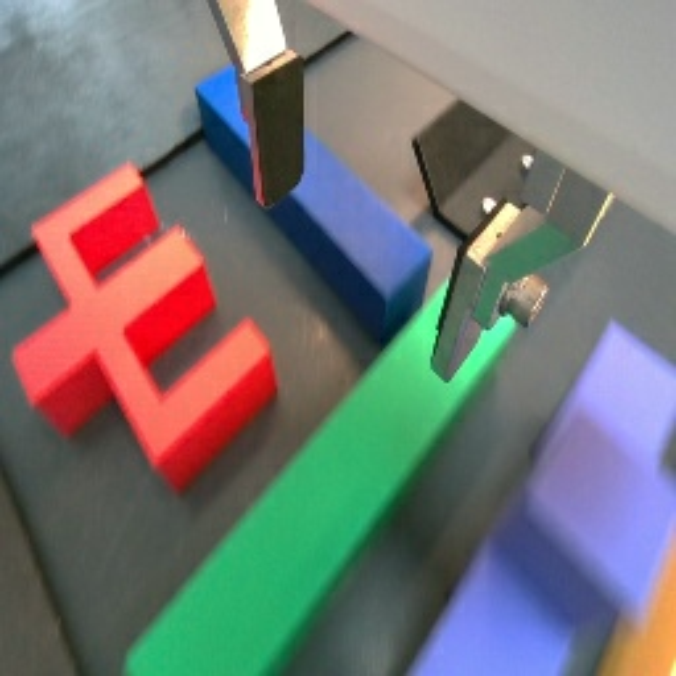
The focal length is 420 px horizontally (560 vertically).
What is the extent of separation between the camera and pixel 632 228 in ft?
0.934

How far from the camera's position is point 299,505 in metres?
0.170

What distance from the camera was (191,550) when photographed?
0.649 feet

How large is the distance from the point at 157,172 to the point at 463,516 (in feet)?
0.921

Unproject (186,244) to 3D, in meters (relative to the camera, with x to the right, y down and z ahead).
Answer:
(-0.085, -0.043, 0.243)

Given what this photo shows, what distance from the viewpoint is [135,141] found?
306 millimetres

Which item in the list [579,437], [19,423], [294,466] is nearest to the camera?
[579,437]

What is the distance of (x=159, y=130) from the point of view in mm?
313

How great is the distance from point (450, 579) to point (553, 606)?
73mm

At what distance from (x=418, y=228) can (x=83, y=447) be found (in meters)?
0.230

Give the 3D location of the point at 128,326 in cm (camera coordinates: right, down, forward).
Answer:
(-10.8, -0.6, 22.0)

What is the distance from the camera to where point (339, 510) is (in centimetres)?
16.9

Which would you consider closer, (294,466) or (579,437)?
(579,437)

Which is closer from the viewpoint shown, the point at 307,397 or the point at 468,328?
the point at 468,328

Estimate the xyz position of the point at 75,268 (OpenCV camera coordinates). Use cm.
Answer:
(-14.7, -3.2, 23.7)

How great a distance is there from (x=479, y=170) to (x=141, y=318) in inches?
9.54

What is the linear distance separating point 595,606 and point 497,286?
6.8cm

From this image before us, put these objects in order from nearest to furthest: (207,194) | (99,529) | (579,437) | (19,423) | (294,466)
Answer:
1. (579,437)
2. (294,466)
3. (99,529)
4. (19,423)
5. (207,194)

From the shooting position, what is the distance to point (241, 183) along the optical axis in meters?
0.309

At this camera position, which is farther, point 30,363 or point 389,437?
point 30,363

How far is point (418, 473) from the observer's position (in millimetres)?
205

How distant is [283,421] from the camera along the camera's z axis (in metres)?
0.226
